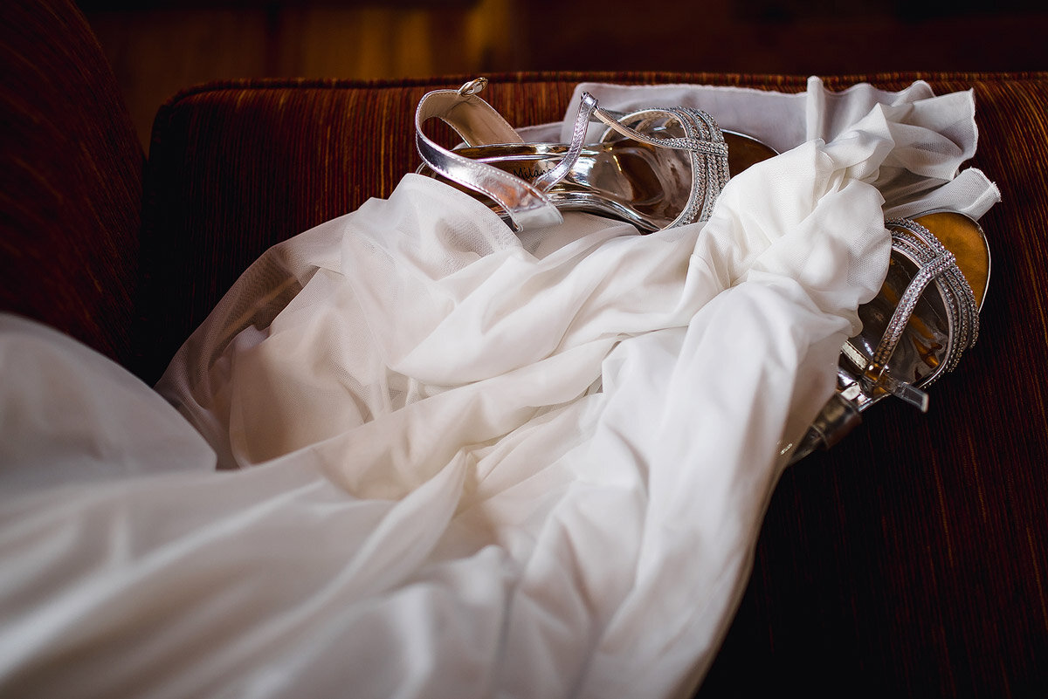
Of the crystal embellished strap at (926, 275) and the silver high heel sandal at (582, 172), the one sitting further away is the silver high heel sandal.
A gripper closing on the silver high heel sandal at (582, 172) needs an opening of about 7.2 centimeters.
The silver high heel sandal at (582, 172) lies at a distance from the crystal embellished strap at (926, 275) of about 20.6 centimeters.
